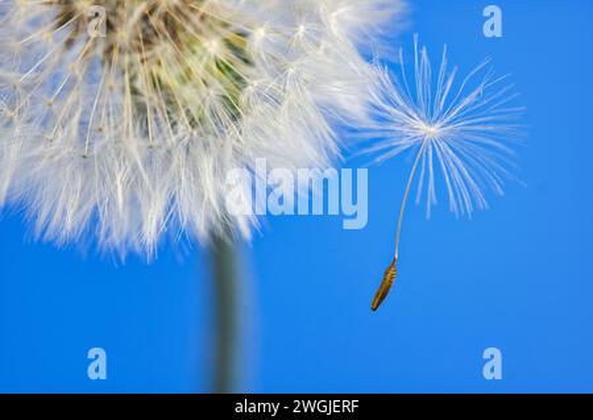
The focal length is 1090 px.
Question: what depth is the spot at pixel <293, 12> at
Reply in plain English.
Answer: About 2.7 inches from the camera.

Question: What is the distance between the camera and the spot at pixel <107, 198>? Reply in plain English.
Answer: It's about 2.7 inches away.

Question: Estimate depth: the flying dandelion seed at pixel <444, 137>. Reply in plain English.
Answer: The flying dandelion seed at pixel <444, 137> sits about 2.7 inches away.

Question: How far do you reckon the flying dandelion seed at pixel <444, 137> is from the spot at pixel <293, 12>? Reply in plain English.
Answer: I get 0.5 inches.

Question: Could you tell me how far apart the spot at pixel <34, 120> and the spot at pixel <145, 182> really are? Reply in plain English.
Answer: Straight line: 0.3 inches.

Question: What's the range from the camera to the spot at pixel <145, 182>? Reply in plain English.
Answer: Depth: 2.7 inches.

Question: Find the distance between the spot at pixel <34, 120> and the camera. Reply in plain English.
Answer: Approximately 2.7 inches.

